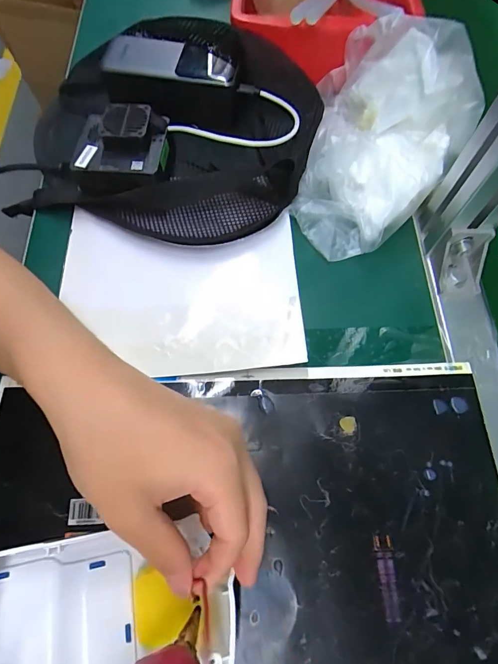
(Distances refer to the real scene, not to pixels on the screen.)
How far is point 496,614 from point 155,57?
51.0 cm

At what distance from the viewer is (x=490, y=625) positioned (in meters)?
0.231

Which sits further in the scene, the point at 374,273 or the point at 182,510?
the point at 374,273

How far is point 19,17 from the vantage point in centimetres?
79.7

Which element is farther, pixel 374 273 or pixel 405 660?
pixel 374 273

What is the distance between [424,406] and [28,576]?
0.278m

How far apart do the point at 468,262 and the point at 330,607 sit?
27.6 centimetres

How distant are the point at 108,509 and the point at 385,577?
0.183 meters

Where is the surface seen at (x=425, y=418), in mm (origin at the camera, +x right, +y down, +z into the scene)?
(129, 64, 278)

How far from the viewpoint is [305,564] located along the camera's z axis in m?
0.248

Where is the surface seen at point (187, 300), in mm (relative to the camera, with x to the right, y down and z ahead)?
(-51, -26, 316)

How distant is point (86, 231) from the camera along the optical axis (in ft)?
1.120

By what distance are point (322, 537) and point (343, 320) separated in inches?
6.28

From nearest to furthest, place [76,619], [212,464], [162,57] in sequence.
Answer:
[212,464] → [76,619] → [162,57]

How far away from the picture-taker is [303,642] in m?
0.230

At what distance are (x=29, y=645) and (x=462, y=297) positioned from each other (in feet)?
1.226

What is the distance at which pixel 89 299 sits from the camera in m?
0.322

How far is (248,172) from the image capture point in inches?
13.12

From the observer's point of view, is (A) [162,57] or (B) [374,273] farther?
(A) [162,57]

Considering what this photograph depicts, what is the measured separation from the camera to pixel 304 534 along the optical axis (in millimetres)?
254

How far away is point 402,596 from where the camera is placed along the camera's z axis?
0.784ft

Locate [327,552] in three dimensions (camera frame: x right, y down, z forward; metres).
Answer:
(0.052, 0.144, 0.250)

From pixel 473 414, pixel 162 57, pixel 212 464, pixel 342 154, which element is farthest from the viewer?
pixel 162 57
